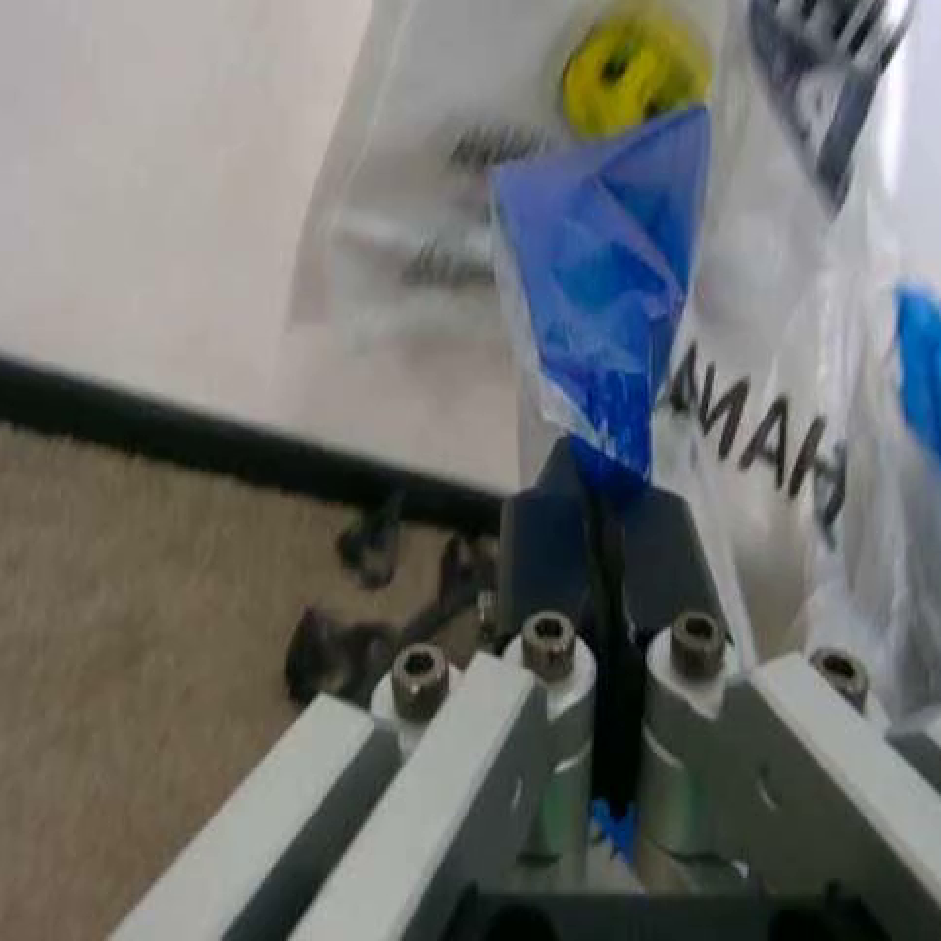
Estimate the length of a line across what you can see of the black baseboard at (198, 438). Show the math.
Physical span ~ 4.0 cm
Edges: (191, 467), (205, 416)
Span in pixels = sqrt((205 - 191)**2 + (467 - 416)**2) = 53 px
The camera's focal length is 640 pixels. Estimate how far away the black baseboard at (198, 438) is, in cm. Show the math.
Depth = focal length * physical span / span in pixels = 640 * 4.0 / 53 = 48.3 cm
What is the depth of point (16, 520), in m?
0.444
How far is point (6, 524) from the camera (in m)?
0.440
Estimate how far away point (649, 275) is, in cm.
11.8
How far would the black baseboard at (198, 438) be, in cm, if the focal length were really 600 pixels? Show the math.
Depth = focal length * physical span / span in pixels = 600 * 4.0 / 53 = 45.3 cm
